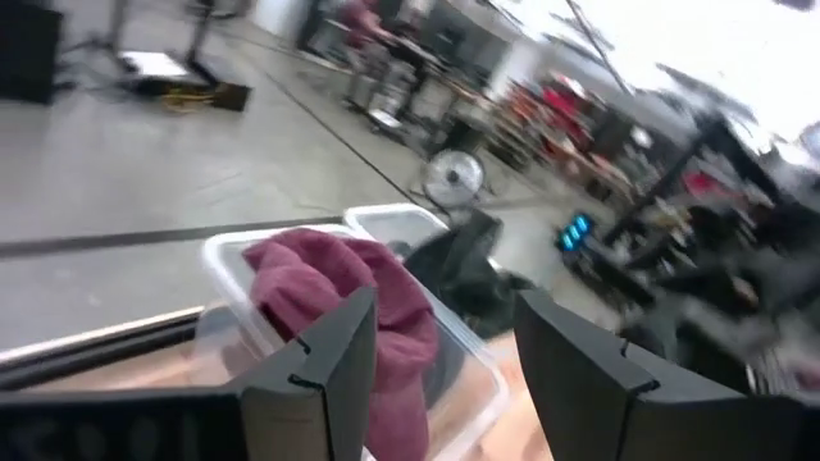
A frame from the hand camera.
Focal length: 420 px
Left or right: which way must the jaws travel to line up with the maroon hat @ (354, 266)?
Left, that's it.
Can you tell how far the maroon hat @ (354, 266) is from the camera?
It's roughly 38.7 centimetres from the lens.
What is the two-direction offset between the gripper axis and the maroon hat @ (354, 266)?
It's 6.6 centimetres left and 10.5 centimetres down.
